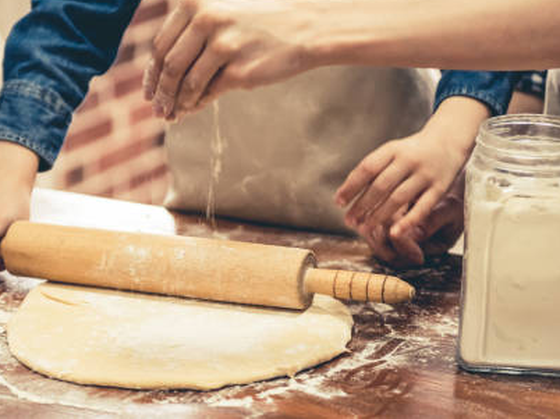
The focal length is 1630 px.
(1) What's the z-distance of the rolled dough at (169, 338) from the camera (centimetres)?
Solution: Roughly 121.5 cm
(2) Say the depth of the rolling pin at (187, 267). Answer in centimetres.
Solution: Roughly 127.2 cm
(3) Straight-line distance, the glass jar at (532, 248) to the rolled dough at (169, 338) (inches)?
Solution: Roughly 11.1 in
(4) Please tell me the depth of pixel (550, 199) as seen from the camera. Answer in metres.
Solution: Roughly 1.124 m
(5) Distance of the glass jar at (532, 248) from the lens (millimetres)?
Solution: Roughly 1128 mm
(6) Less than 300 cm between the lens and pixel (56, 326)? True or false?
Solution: True
